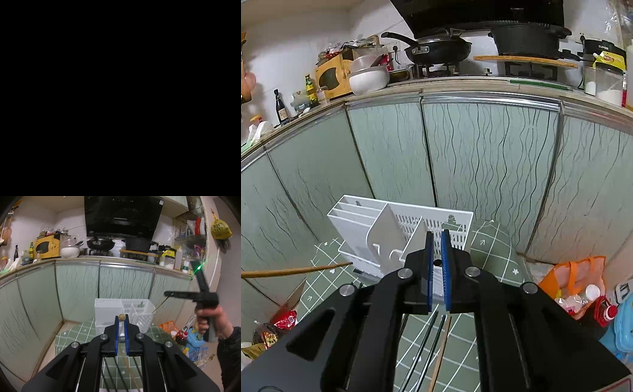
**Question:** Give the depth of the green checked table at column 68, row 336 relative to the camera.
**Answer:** 35.9cm.

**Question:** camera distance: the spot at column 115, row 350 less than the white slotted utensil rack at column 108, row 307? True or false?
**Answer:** True.

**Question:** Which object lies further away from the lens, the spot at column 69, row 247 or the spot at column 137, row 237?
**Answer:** The spot at column 137, row 237.

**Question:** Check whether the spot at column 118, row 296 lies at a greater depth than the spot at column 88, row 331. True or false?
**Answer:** True.

